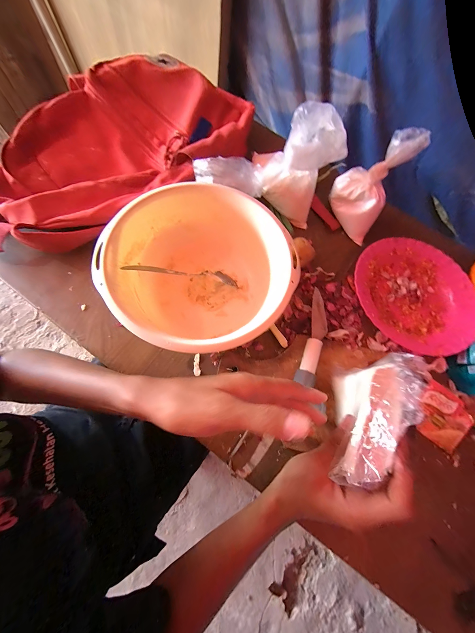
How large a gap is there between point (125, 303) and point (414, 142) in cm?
48.2

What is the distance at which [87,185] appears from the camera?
0.350 meters

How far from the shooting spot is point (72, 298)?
35.5 centimetres

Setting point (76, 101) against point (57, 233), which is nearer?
point (57, 233)

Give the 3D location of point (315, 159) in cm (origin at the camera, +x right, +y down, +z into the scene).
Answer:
(11.2, -22.7, 32.1)

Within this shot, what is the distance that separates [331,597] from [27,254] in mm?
1449

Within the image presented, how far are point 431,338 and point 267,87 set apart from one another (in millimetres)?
825

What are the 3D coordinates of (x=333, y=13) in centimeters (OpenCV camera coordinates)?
(21.9, -69.4, 50.9)

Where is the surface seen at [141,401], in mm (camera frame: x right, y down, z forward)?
(-77, 68, 177)

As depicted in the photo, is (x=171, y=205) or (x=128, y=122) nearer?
(x=171, y=205)

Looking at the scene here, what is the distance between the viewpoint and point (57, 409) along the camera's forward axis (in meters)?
0.397

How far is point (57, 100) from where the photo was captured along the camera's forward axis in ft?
1.345

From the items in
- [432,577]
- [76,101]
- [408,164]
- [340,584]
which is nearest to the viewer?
[432,577]

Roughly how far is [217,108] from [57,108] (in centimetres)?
29.9

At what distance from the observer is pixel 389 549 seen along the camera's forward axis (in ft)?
0.957

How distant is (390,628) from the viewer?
0.838 meters

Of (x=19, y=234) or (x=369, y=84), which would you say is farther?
(x=369, y=84)

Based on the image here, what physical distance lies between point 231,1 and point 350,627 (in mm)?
2050

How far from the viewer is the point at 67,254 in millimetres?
375

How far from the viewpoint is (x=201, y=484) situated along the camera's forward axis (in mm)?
930

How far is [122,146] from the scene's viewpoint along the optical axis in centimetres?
43.5

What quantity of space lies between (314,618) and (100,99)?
1671mm

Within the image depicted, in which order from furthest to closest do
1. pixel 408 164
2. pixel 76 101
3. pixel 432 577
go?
pixel 408 164
pixel 76 101
pixel 432 577
